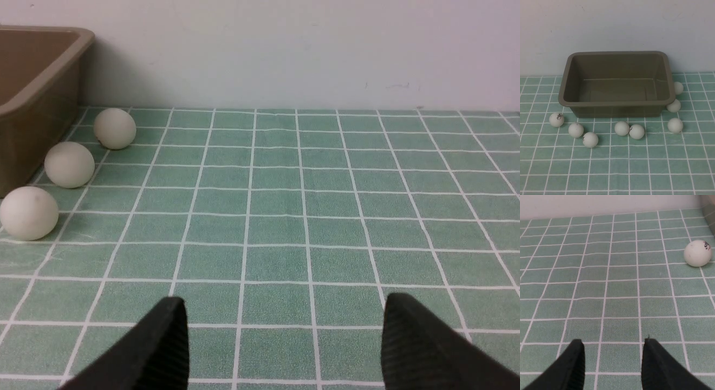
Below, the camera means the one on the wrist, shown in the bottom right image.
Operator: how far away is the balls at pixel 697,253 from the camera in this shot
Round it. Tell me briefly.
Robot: 37 cm.
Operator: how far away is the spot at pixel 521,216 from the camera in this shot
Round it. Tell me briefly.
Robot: 56 cm.
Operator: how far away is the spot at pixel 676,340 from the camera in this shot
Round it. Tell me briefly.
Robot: 29 cm.
